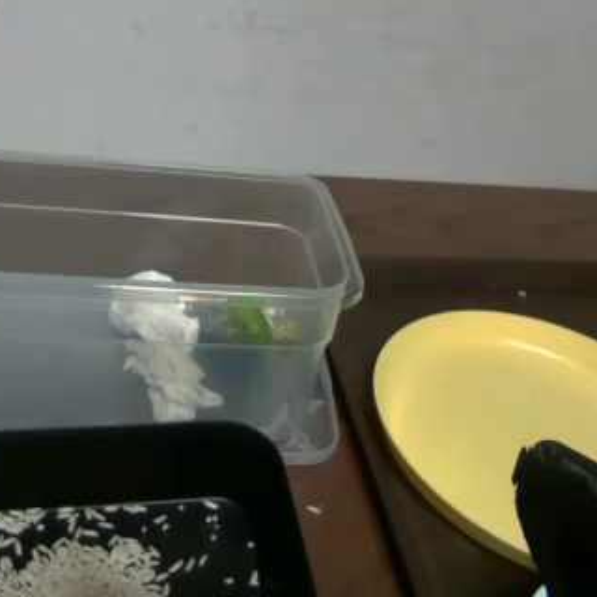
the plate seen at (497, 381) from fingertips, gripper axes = Right by 6 in, down by 6 in and forward by 9 in
